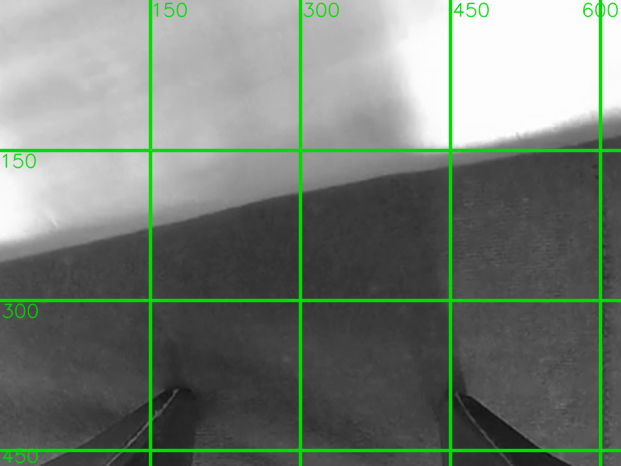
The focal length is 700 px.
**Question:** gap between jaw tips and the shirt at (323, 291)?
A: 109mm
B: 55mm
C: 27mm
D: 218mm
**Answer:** C

